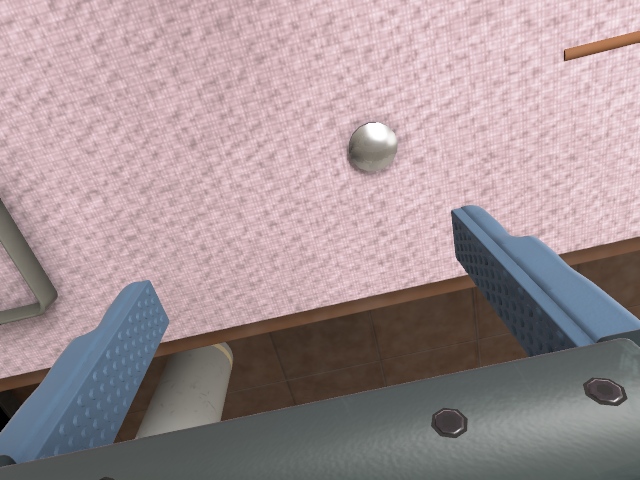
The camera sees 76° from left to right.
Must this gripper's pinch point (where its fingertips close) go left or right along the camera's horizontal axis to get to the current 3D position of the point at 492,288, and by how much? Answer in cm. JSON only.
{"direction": "right", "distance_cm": 5.5}

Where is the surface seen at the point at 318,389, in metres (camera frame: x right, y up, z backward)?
(-0.005, -0.509, -1.402)

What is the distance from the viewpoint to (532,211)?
1.092ft

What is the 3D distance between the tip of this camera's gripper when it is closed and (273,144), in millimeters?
171

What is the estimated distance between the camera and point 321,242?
33.6 centimetres

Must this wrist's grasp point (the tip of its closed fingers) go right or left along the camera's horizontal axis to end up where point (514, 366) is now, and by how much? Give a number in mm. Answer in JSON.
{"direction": "right", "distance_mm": 35}

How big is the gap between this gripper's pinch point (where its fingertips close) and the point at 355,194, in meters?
0.177

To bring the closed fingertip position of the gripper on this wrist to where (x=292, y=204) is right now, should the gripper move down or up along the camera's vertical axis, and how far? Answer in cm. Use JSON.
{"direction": "up", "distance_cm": 3.8}

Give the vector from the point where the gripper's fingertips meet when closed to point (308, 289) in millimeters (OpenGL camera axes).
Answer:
(-4, -32, -203)

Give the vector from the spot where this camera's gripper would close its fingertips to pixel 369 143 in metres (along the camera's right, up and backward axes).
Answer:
(0.041, 0.079, -0.141)

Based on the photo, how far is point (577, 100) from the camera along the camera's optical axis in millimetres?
297

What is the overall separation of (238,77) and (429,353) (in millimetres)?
1252

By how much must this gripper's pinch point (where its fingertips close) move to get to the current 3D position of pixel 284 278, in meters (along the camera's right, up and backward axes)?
(-0.024, -0.022, -0.197)

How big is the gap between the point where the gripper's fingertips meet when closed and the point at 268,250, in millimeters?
189

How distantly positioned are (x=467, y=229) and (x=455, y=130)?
19.6 cm

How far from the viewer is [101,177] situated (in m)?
0.306

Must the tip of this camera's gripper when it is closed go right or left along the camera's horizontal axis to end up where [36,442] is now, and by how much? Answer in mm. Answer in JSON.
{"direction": "left", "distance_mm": 55}

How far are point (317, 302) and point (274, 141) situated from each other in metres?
0.144

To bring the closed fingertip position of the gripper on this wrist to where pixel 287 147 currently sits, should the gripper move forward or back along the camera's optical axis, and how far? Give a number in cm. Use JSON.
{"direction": "forward", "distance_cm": 15.0}

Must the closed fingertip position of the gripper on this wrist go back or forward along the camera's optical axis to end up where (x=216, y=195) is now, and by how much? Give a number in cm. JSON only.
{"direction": "forward", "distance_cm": 16.3}
